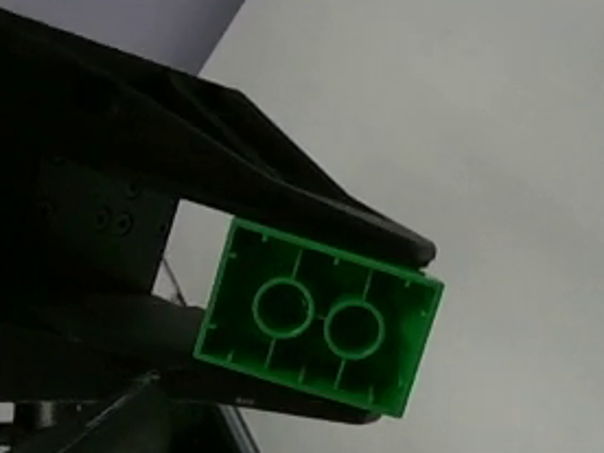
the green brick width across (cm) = 3
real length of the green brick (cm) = 5
